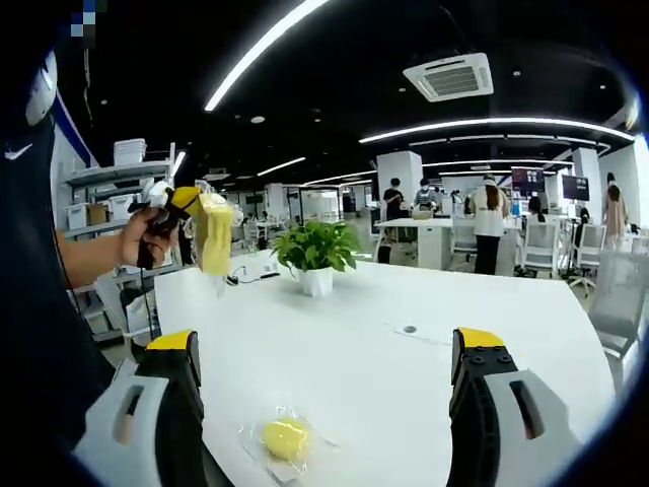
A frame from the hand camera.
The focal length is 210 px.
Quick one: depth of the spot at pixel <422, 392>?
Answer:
around 32.3 centimeters
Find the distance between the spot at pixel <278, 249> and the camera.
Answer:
around 87.5 centimeters
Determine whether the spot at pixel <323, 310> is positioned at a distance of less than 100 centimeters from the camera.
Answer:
yes
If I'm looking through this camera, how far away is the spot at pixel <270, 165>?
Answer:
around 546.7 centimeters
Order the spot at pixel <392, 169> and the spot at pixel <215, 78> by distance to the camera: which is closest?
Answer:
the spot at pixel <215, 78>
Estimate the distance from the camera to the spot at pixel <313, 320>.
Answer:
around 69.3 centimeters
